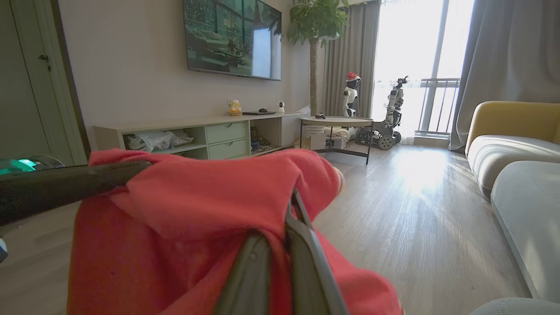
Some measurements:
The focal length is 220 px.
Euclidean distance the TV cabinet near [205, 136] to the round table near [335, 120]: 1.35 meters
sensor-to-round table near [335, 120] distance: 2.32 meters
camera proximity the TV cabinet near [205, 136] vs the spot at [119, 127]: The spot at [119, 127]
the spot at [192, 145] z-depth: 1.61 meters
